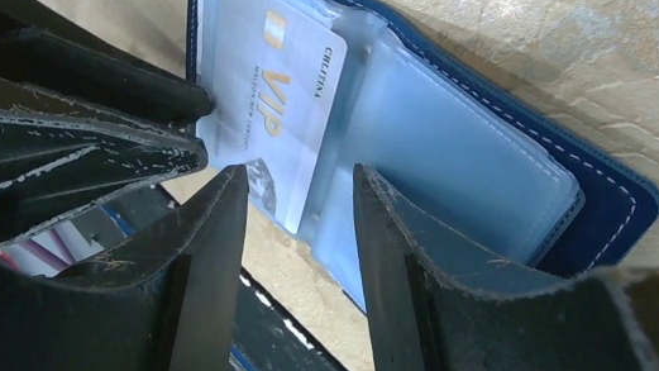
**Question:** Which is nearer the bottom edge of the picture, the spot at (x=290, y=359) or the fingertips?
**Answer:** The spot at (x=290, y=359).

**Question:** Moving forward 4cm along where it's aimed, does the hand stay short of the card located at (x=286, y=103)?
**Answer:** Nope.

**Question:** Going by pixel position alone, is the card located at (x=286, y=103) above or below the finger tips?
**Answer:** Above.

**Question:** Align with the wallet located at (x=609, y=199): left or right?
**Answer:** right

